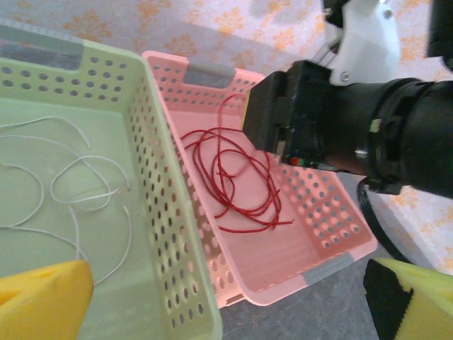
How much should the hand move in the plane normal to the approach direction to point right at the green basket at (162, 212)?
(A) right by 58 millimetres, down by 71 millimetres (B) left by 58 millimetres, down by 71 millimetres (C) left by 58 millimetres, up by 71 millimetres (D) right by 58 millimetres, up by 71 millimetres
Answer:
(B) left by 58 millimetres, down by 71 millimetres
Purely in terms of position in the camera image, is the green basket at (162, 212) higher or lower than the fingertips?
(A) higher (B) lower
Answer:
(A) higher
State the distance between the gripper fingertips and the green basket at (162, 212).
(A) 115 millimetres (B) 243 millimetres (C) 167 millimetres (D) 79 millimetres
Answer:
(C) 167 millimetres
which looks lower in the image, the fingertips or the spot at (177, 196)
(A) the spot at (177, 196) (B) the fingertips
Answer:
(B) the fingertips
